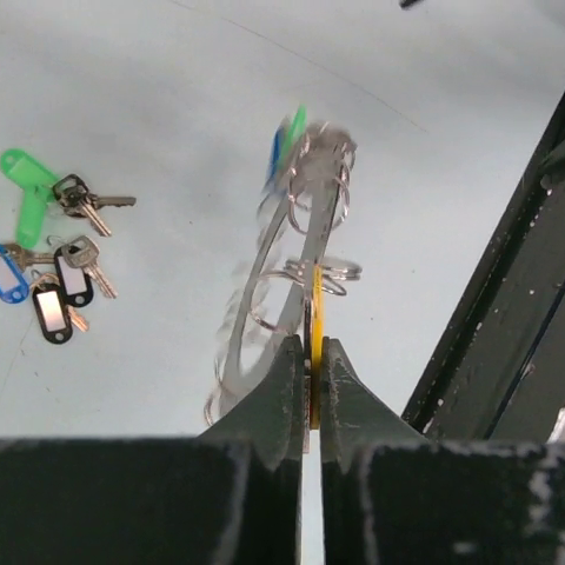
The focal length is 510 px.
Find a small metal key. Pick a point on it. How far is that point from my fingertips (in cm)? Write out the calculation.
Where the fingertips would meet: at (314, 348), depth ≈ 14.9 cm
Small metal key: at (72, 193), depth ≈ 37.8 cm
Ahead = object depth - fingertip depth = 37.8 - 14.9 = 22.9 cm
Right of the fingertips ≈ -18.4 cm
Down from the fingertips ≈ -8.6 cm
Total distance = √(ahead² + right² + down²) = √(22.9² + (-18.4)² + (-8.6)²) = 30.6 cm
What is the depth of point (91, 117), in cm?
38.0
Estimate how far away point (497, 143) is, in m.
0.443
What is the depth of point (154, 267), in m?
0.401
